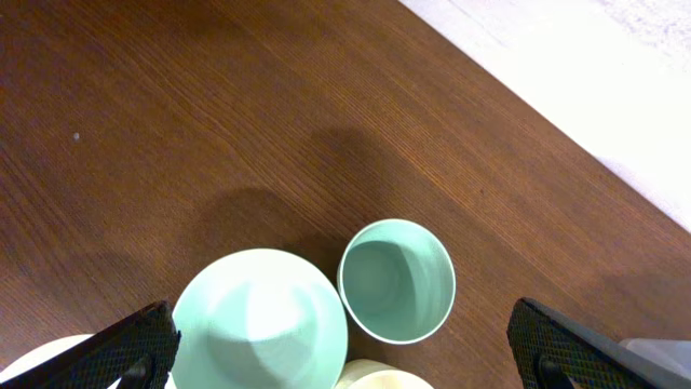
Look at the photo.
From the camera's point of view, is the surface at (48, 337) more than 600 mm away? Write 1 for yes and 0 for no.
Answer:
0
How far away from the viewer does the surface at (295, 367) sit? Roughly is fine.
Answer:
28 cm
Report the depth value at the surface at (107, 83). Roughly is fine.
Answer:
31 cm
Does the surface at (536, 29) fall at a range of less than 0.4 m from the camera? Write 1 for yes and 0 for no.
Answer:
1
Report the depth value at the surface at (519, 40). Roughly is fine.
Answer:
34 cm
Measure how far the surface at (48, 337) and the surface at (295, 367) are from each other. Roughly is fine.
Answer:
18 cm
